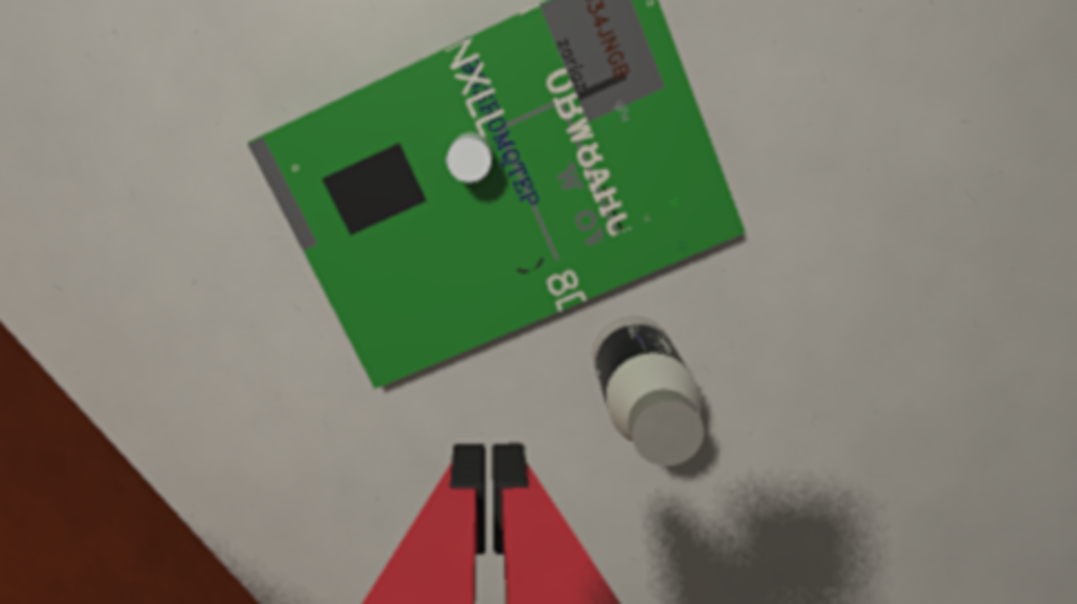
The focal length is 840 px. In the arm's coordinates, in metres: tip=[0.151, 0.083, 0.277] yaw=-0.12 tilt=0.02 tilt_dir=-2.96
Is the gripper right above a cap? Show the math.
Cap: pixel (469, 157)
Spot straight below the gripper: (497, 206)
Offset right in the image: about -0.011 m
Offset up in the image: about 0.028 m
Image right, in the arm's axes = (cos(yaw), sin(yaw)) = (cos(-0.12), sin(-0.12)) = (0.993, -0.120)
Image up, in the arm's axes = (-sin(yaw), cos(yaw)) = (0.120, 0.993)
Move = offset right * image right + offset up * image up = -0.011 * (0.993, -0.120) + 0.028 * (0.120, 0.993) = (-0.008, 0.029) m
Target = tip + move = (0.151, 0.083) + (-0.008, 0.029) = (0.143, 0.112) m
Length of the move = sqrt((-0.008)^2 + 0.029^2) = 0.030 m
Lined up (within 0.02 m)? 0.030 >= 0.02, so no
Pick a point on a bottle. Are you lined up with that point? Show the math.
Bottle: pixel (647, 391)
Spot straight below the gripper: (497, 206)
Offset right in the image: about 0.066 m
Offset up in the image: about -0.070 m
Image right, in the arm's axes = (cos(yaw), sin(yaw)) = (cos(-0.12), sin(-0.12)) = (0.993, -0.120)
Image up, in the arm's axes = (-sin(yaw), cos(yaw)) = (0.120, 0.993)
Move = offset right * image right + offset up * image up = 0.066 * (0.993, -0.120) + (-0.070) * (0.120, 0.993) = (0.057, -0.077) m
Target = tip + move = (0.151, 0.083) + (0.057, -0.077) = (0.208, 0.006) m
Length of the move = sqrt(0.057^2 + (-0.077)^2) = 0.096 m
Lined up (within 0.02 m)? 0.096 >= 0.02, so no
